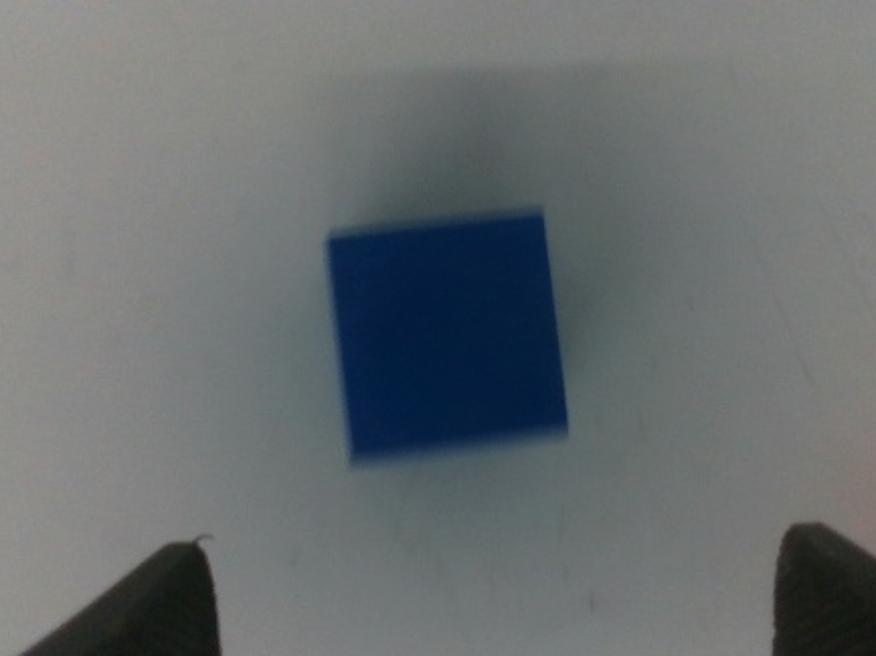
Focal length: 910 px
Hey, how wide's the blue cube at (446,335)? Looks like 4.9 centimeters.
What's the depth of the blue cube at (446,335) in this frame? About 20.1 centimeters.
